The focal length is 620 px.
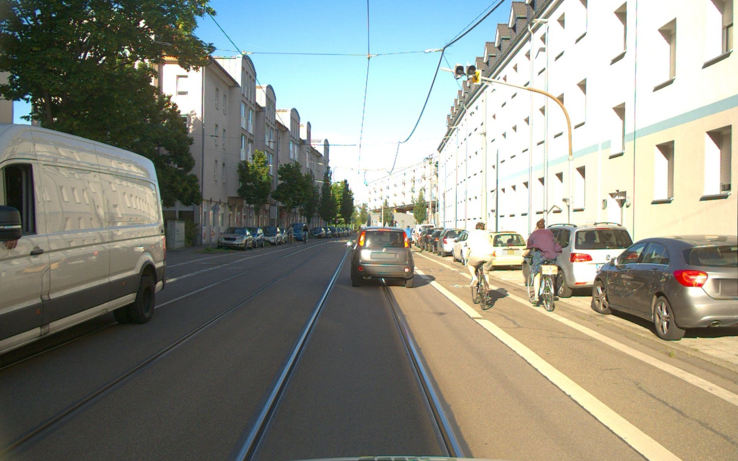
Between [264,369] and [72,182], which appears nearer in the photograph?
[264,369]

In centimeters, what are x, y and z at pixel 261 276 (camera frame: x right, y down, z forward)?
(-347, 145, 1893)

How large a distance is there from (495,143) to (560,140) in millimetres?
13057

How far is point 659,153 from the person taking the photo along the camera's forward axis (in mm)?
17331

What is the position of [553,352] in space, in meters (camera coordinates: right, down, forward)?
(2.31, 1.55, 8.00)

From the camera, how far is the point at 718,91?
47.1 ft

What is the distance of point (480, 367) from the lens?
23.0 feet

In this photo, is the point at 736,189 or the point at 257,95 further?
the point at 257,95

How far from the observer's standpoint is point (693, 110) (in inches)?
606

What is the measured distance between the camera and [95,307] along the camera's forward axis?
769 centimetres

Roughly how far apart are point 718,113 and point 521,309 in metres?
6.76

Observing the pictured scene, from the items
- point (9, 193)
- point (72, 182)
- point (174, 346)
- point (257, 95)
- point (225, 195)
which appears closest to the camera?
point (9, 193)

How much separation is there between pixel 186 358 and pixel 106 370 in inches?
35.7

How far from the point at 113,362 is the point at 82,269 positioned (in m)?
1.18

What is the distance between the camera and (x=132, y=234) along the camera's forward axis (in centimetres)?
904

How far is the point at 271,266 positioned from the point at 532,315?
13835 millimetres

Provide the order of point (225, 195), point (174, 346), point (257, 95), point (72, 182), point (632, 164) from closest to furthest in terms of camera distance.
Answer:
point (72, 182), point (174, 346), point (632, 164), point (225, 195), point (257, 95)

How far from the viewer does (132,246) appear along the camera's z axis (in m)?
9.02

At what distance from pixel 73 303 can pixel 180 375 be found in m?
1.74

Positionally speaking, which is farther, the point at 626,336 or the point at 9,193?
the point at 626,336

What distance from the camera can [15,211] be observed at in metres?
6.19

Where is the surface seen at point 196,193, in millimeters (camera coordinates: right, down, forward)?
(-11356, -2036, 39605)

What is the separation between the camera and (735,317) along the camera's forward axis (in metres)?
8.44
